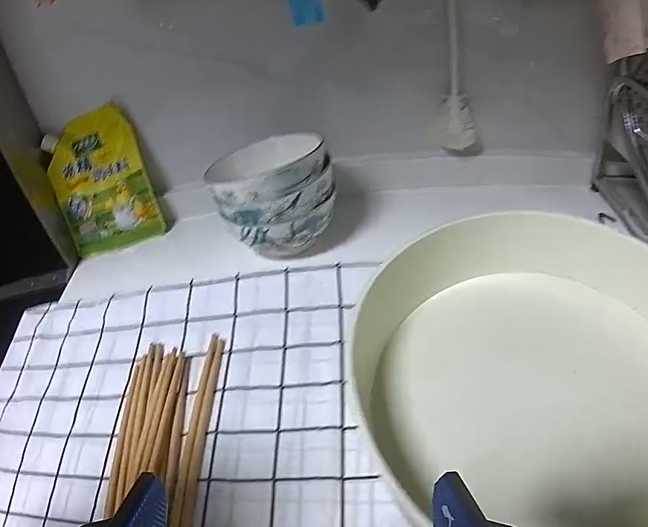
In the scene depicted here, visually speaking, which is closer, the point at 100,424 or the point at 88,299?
the point at 100,424

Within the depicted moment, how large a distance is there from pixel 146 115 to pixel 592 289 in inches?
19.06

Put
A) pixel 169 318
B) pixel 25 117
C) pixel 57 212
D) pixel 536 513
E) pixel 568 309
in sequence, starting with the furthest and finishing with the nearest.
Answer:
pixel 57 212 > pixel 25 117 > pixel 169 318 > pixel 568 309 > pixel 536 513

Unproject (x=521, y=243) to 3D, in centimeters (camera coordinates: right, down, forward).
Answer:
(16.1, -2.3, 35.2)

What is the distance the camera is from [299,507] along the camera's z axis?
26.1cm

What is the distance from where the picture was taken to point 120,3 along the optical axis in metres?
0.39

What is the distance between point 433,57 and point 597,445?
1.290ft

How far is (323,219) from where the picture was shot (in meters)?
0.43

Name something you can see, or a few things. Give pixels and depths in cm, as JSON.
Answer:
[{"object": "pale round basin", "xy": [556, 403], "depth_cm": 26.8}]

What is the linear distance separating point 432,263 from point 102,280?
1.217 feet

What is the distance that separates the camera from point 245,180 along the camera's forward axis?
381 millimetres

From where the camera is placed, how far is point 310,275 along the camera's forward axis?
1.339ft

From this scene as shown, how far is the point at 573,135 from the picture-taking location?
487 millimetres

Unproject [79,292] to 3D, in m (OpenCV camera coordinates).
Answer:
(-0.284, 0.021, 0.483)

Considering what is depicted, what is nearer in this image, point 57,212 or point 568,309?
point 568,309

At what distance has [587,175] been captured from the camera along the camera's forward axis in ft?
1.67

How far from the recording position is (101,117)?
472 millimetres

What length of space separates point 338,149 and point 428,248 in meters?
0.23
